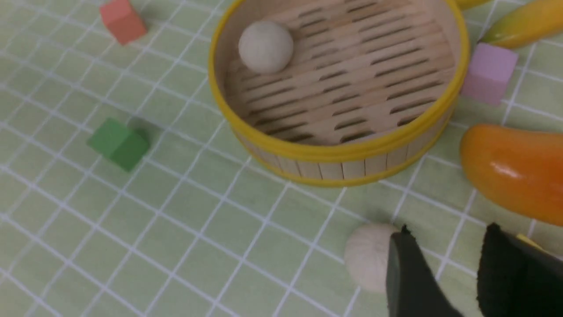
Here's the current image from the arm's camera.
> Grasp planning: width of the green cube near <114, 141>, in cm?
About 3.4 centimeters across.
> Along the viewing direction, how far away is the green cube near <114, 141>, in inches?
14.9 inches, roughly.
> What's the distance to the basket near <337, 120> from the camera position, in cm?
The camera is 34.6 centimeters from the basket near <337, 120>.
